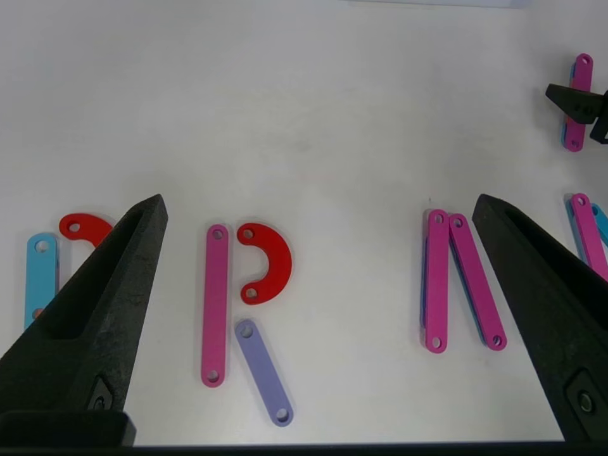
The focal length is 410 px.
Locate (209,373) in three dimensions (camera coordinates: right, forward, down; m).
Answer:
(-0.074, 0.319, 0.114)

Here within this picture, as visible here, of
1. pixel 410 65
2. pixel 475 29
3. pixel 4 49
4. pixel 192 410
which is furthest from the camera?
pixel 475 29

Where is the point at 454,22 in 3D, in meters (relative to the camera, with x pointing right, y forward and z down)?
(0.171, 0.467, -0.235)

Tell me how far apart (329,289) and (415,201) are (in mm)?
124

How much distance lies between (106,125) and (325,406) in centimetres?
30.1

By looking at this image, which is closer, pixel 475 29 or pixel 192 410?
pixel 192 410

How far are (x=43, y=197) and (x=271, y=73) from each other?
0.757 feet

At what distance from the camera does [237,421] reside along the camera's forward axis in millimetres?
317

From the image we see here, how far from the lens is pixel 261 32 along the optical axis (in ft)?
1.327

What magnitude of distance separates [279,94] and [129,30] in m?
0.151

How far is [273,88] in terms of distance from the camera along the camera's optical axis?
392 mm

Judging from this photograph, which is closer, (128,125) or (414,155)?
(128,125)

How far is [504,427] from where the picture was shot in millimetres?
367

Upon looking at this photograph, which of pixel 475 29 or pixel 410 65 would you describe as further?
pixel 475 29

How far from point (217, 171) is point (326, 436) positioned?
239 mm

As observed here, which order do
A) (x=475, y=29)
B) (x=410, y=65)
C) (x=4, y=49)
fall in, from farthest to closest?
1. (x=475, y=29)
2. (x=410, y=65)
3. (x=4, y=49)

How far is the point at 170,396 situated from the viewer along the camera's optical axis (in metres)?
0.310

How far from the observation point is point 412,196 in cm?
39.9

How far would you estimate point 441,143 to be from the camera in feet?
1.383

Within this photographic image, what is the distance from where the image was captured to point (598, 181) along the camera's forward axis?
0.457m

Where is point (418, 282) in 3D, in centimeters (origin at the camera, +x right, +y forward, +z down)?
(10.5, 38.0, 5.0)

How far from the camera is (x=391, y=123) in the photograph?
41.4 cm

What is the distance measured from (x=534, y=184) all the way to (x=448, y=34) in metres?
0.192
